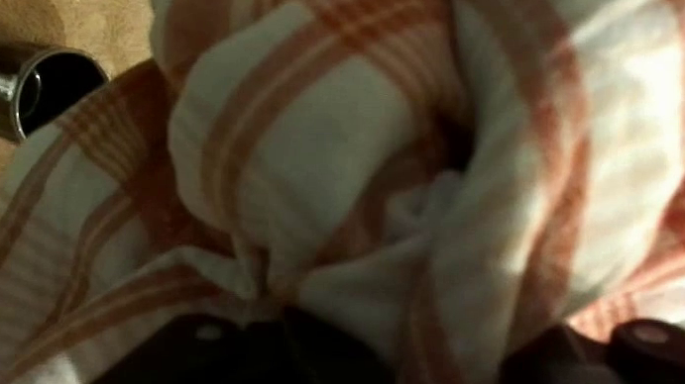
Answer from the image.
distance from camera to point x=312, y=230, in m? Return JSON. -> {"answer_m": 0.113}
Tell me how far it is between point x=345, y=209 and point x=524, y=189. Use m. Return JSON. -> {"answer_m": 0.026}
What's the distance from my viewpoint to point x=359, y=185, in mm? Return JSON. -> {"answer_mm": 112}
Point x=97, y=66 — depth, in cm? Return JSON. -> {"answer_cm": 45.4}
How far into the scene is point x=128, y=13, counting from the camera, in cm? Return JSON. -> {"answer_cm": 55.6}
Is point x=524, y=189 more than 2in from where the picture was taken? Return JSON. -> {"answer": true}
